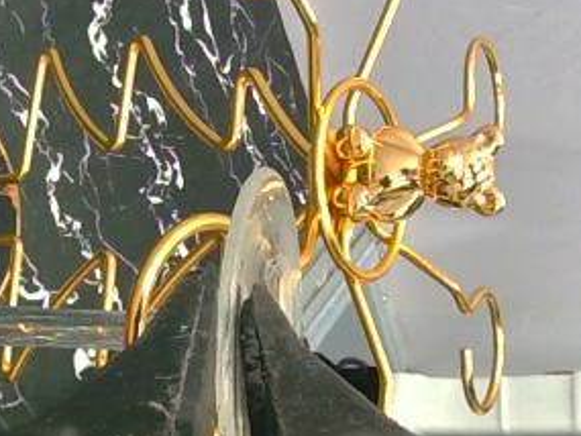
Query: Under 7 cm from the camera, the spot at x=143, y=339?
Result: No.
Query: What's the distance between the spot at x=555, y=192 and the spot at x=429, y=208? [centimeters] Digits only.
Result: 13.4
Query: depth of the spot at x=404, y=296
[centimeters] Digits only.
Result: 94.9
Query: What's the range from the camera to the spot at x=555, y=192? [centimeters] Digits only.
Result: 78.6
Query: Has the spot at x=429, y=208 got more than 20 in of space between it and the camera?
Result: Yes.
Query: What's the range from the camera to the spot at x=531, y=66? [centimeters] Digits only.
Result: 72.6
